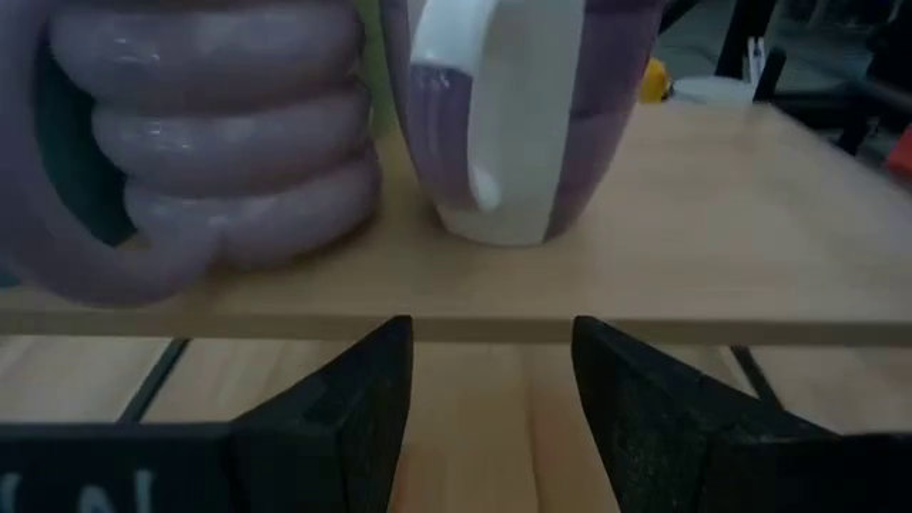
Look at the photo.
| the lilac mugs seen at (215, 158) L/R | Left. |
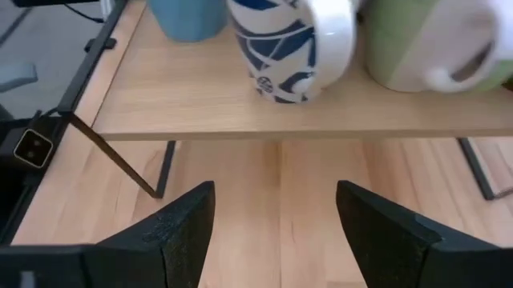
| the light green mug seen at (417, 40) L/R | Right. |
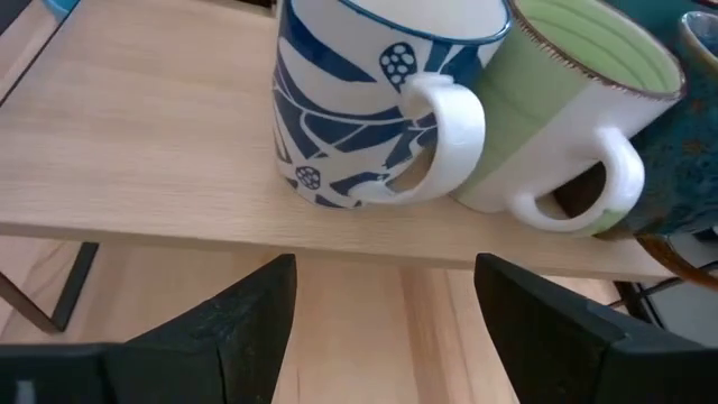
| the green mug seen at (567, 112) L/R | Right. |
